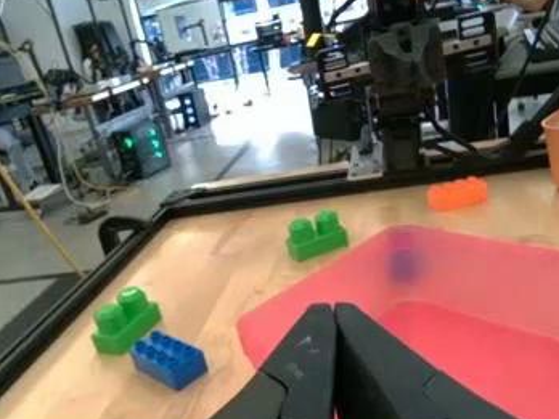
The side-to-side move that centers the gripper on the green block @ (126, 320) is 0.158 metres left.
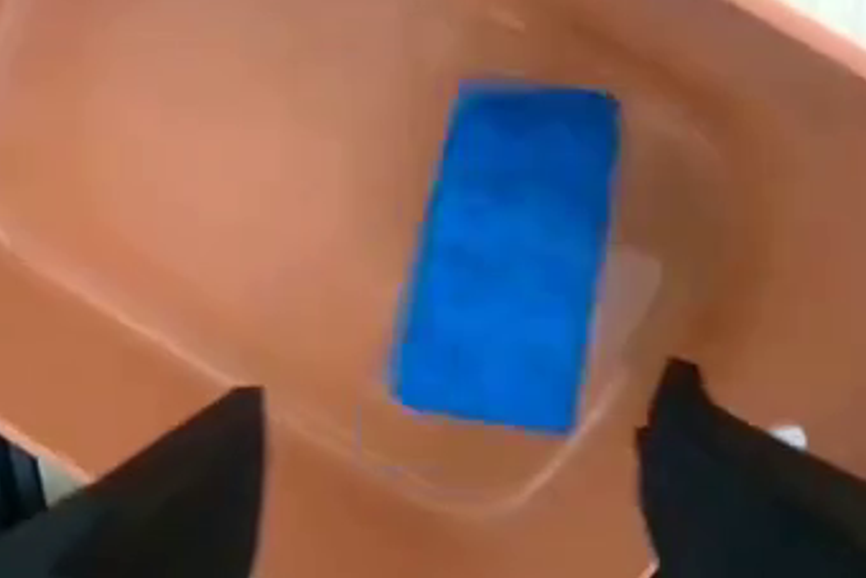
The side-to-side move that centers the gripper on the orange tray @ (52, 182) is 0.094 metres left.
